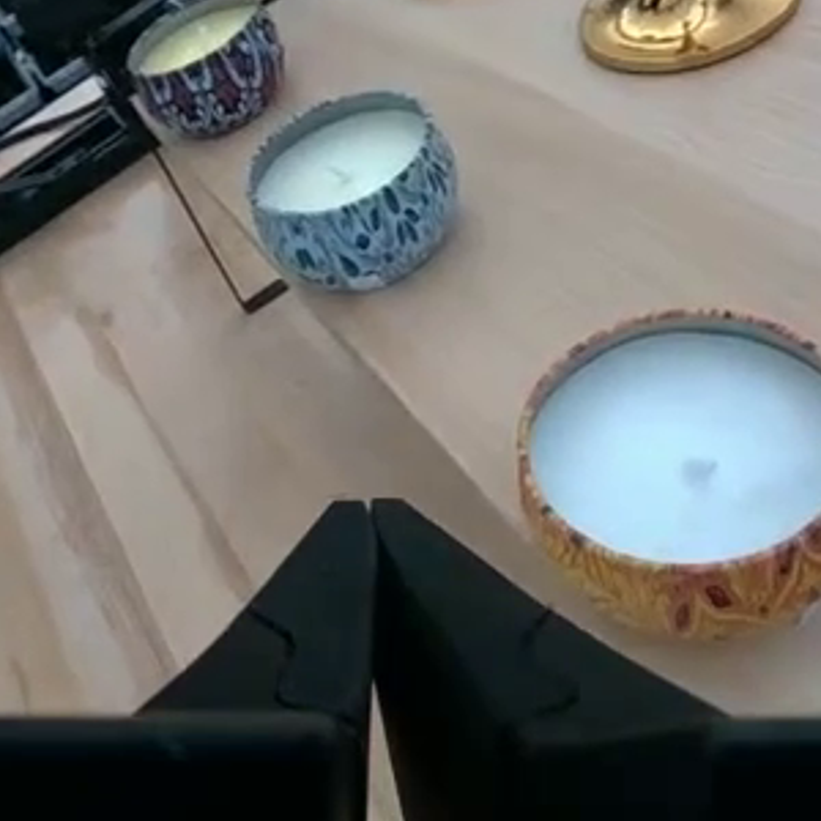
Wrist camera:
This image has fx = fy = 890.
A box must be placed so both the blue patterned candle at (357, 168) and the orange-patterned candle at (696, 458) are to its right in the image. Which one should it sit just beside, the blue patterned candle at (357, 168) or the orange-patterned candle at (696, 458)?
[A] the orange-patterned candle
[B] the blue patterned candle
B
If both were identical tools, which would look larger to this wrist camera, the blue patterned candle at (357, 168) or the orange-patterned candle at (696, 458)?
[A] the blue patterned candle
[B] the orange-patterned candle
B
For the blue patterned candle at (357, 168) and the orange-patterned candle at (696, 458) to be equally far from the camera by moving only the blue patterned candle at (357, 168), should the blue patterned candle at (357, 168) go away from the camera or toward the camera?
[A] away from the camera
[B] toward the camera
B
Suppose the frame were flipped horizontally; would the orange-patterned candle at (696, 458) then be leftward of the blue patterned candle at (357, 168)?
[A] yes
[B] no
A
